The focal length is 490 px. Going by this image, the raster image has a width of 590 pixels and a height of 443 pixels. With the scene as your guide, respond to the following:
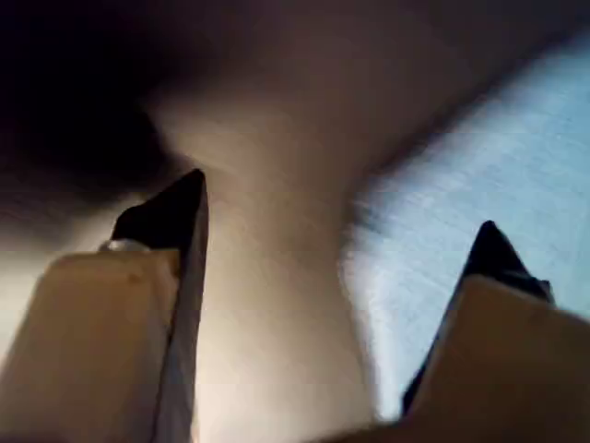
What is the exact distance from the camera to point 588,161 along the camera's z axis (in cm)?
16.0

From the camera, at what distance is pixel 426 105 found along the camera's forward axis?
121 millimetres
